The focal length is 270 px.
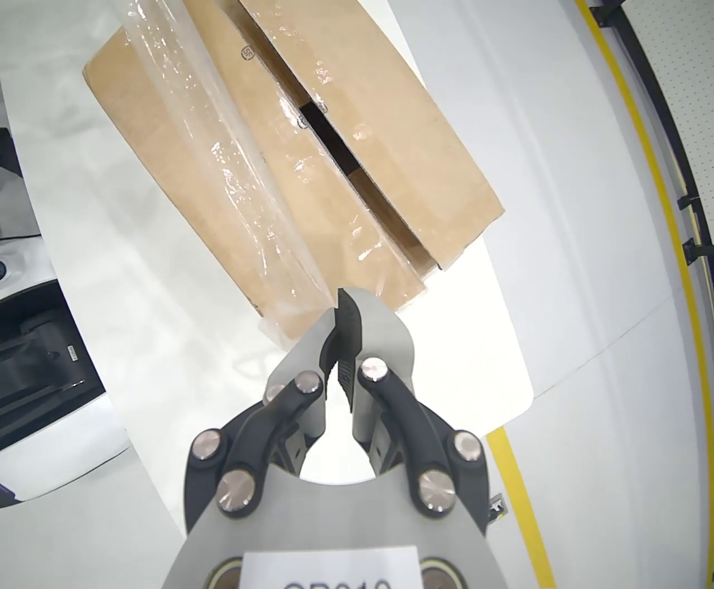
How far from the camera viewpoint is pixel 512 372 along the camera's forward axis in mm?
439

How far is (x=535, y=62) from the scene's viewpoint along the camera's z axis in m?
1.218

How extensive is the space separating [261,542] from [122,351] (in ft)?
1.335

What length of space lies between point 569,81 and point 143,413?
2.141 metres

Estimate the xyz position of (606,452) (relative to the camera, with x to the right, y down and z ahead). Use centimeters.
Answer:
(132.7, 80.3, 126.9)

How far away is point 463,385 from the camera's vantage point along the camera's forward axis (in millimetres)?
423

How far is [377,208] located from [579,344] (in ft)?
4.950

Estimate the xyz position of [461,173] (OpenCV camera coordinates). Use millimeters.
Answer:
(105, -115, 246)

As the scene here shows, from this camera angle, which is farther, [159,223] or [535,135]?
[535,135]

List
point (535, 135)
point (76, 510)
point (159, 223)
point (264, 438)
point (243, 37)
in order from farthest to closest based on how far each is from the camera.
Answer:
point (535, 135)
point (76, 510)
point (159, 223)
point (243, 37)
point (264, 438)

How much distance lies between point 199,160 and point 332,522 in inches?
9.43

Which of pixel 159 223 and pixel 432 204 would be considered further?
pixel 159 223

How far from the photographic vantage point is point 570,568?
4.049ft

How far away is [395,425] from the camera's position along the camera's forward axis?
0.068 meters

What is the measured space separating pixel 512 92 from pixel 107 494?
7.684 ft

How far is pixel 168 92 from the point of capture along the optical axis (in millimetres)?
193

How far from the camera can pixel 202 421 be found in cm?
35.5

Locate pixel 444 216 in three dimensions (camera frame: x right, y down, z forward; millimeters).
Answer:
(82, -67, 226)

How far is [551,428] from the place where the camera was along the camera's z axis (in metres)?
1.197

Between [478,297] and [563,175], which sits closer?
[478,297]

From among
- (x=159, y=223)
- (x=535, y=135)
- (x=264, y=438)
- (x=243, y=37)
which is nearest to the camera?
(x=264, y=438)

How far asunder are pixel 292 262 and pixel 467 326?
32.4 centimetres

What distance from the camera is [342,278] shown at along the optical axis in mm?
213
